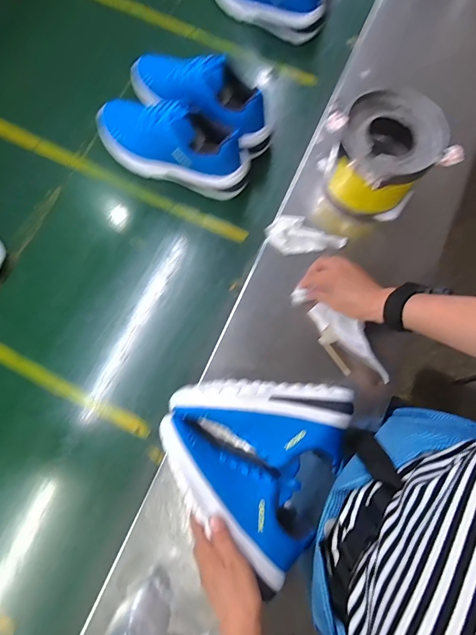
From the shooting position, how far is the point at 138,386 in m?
0.533

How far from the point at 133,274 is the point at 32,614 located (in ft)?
1.721

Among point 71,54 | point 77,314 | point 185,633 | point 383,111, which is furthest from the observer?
point 71,54

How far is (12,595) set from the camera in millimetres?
499

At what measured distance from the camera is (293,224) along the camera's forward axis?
0.552m

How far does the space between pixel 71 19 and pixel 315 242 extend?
67.3 cm

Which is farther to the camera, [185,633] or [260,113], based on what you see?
[260,113]

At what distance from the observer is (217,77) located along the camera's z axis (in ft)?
1.728

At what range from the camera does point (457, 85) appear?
137.5 centimetres

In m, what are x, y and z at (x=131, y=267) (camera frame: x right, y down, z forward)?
(-0.186, -0.087, 0.611)

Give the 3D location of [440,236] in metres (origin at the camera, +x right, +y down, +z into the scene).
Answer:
(0.345, -0.138, 0.600)

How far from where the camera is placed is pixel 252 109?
545mm

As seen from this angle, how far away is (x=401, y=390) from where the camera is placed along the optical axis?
3.890 ft

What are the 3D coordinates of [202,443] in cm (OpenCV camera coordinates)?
(-4.5, 16.1, 45.0)

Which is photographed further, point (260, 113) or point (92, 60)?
point (92, 60)

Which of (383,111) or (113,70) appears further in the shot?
(113,70)

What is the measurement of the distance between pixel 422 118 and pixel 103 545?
0.869 metres

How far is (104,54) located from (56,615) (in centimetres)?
101.8

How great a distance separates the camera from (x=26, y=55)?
0.718 m

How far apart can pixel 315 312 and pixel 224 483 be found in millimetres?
272

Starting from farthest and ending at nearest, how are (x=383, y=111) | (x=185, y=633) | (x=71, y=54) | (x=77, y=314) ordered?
(x=71, y=54) → (x=77, y=314) → (x=383, y=111) → (x=185, y=633)

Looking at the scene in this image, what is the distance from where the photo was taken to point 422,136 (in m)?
0.490

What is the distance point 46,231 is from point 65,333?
0.202m
